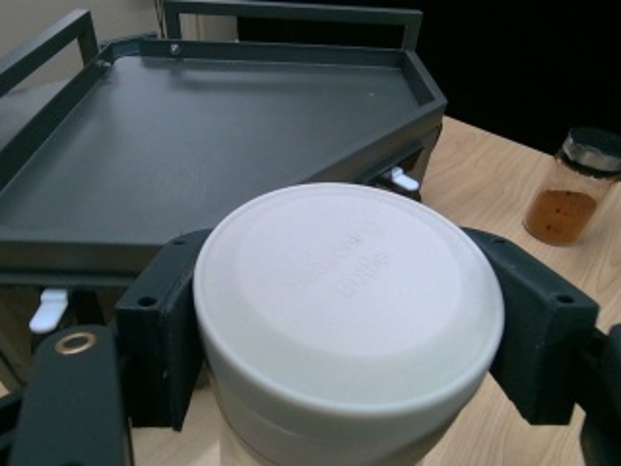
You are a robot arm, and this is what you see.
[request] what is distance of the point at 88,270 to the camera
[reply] 202 mm
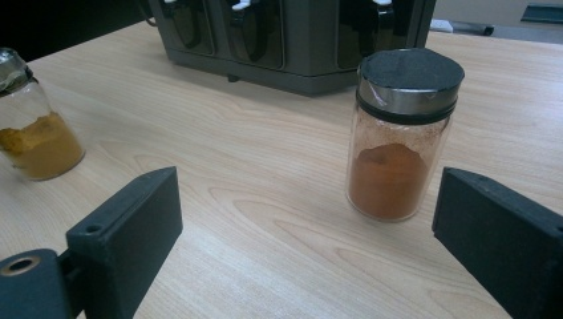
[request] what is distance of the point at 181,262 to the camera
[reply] 210 mm
